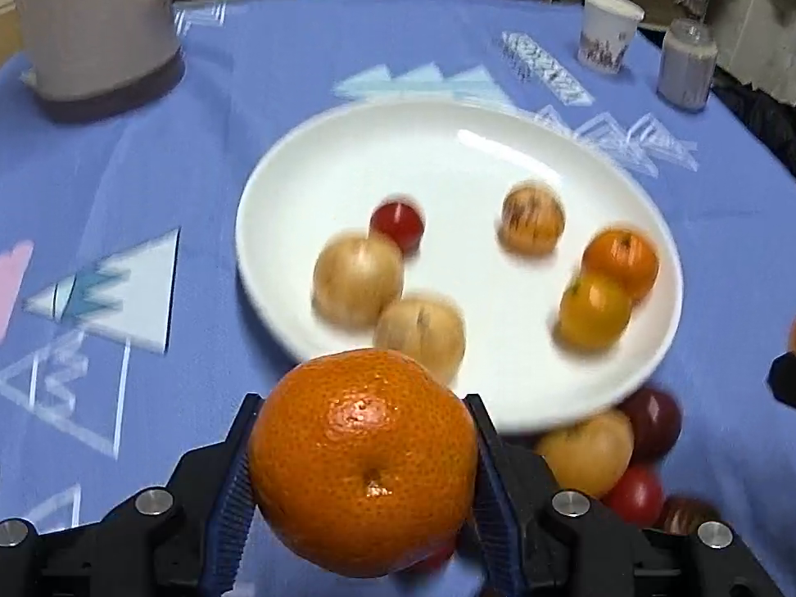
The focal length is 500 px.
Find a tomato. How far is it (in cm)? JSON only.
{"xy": [395, 219], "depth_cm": 27.3}
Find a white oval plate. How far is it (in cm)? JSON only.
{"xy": [450, 156], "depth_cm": 35.2}
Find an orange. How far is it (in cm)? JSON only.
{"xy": [359, 447], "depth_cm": 8.3}
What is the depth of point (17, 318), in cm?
25.7
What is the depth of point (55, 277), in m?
0.280
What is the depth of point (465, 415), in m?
0.101
